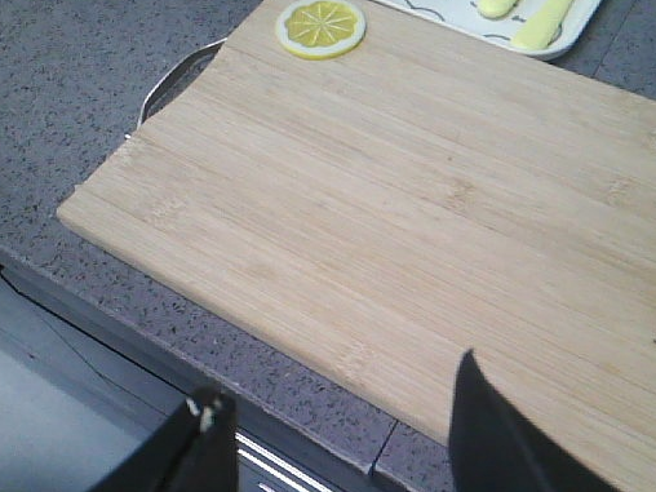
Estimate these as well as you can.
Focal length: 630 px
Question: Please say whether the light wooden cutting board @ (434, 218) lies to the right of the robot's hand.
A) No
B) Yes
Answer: B

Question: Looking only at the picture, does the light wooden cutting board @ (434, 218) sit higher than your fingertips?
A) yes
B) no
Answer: A

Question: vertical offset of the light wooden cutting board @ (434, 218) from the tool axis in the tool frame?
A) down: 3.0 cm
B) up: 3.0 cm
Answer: A

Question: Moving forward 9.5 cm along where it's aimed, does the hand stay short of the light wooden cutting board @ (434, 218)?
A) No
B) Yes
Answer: B

